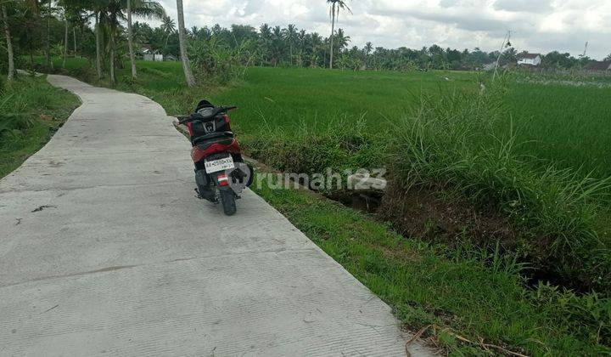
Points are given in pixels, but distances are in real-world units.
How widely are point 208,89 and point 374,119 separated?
9.15m

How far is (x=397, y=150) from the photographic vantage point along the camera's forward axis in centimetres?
448

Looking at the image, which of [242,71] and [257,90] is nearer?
[257,90]

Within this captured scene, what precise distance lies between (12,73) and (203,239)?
15947mm

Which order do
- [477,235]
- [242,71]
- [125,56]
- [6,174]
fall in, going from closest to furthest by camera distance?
[477,235], [6,174], [242,71], [125,56]

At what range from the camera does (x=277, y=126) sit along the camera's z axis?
275 inches

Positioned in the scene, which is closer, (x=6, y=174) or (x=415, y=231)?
(x=415, y=231)

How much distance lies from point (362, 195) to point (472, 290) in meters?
2.29

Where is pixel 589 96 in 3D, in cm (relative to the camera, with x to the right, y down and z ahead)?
(703, -203, 1107)

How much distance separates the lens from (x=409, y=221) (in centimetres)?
407

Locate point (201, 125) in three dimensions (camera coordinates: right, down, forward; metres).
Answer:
(-0.88, -0.45, 3.79)

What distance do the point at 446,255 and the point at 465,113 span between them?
164 cm

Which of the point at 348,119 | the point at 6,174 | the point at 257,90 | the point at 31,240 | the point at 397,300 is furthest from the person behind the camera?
the point at 257,90

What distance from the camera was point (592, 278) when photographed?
313 centimetres

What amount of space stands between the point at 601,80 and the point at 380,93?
20272mm

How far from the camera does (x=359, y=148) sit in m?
5.86

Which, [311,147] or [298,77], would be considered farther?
[298,77]

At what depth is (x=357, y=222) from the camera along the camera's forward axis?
3889 mm

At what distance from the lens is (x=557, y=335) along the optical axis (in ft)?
7.77

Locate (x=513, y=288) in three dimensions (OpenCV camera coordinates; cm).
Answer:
(133, 70, 285)

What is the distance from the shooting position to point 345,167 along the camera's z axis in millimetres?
5277

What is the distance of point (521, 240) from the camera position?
3.36 metres

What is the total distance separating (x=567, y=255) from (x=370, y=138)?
10.00 feet
